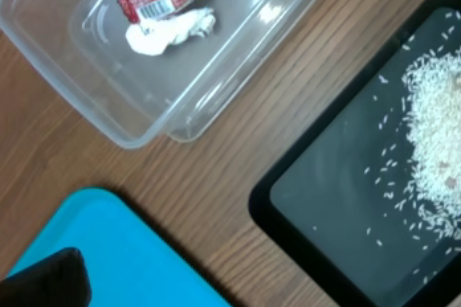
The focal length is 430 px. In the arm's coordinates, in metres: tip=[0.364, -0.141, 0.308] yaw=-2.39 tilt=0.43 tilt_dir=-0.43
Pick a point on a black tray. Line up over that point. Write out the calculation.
Black tray: pixel (392, 281)
Spot straight below the gripper: (348, 141)
Error right in the picture ≈ 0.043 m
Error up in the picture ≈ -0.132 m
Picture right, in the arm's axes = (cos(yaw), sin(yaw)) = (cos(-2.39), sin(-2.39)) = (-0.731, -0.683)
Picture up, in the arm's axes = (-sin(yaw), cos(yaw)) = (0.683, -0.731)
Move = error right × picture right + error up × picture up = 0.043 × (-0.731, -0.683) + (-0.132) × (0.683, -0.731) = (-0.122, 0.067) m
Goal = tip + move = (0.364, -0.141) + (-0.122, 0.067) = (0.242, -0.074) m
Length of the move = √((-0.122)² + 0.067²) = 0.139 m
Lined up before the move (within 0.02 m)? 0.139 ≥ 0.02, so no
